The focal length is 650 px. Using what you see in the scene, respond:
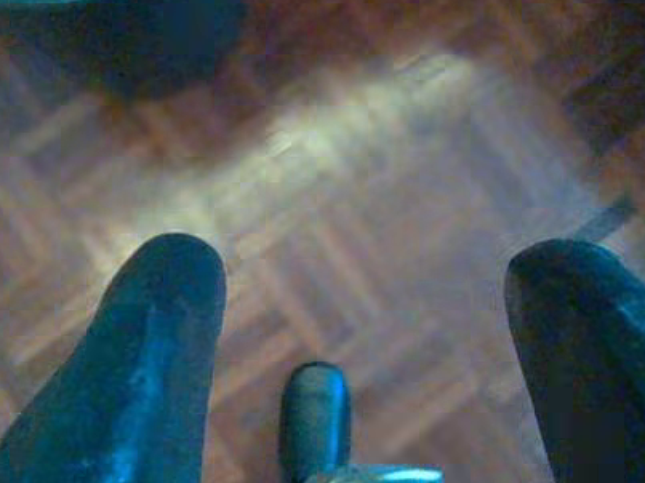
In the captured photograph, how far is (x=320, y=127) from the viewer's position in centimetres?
67.1

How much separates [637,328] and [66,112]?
690mm

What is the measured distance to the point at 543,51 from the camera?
2.227 ft

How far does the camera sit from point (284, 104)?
67.3 cm

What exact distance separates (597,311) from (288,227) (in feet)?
1.94

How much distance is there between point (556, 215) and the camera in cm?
66.3

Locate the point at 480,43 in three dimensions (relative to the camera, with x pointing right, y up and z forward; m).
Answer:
(0.165, 0.206, 0.679)

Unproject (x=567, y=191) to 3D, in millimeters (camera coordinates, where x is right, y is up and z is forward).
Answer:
(249, 51, 666)

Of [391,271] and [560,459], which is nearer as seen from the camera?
[560,459]

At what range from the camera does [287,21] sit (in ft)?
2.23

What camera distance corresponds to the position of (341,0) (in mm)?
683

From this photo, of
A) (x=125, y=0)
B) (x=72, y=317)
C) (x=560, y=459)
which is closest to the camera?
(x=560, y=459)

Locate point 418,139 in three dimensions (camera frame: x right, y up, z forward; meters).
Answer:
(0.098, 0.104, 0.670)

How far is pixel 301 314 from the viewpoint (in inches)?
25.93

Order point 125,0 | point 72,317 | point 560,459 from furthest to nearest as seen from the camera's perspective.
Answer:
point 72,317 → point 125,0 → point 560,459

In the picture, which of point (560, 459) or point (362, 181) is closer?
point (560, 459)

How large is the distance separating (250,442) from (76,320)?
21.2cm

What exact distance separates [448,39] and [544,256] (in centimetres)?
63.1

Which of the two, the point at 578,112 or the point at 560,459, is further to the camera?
the point at 578,112

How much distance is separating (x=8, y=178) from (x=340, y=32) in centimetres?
37.3

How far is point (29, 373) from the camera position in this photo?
0.65 metres

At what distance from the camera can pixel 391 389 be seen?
652 millimetres

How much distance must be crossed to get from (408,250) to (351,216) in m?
0.07
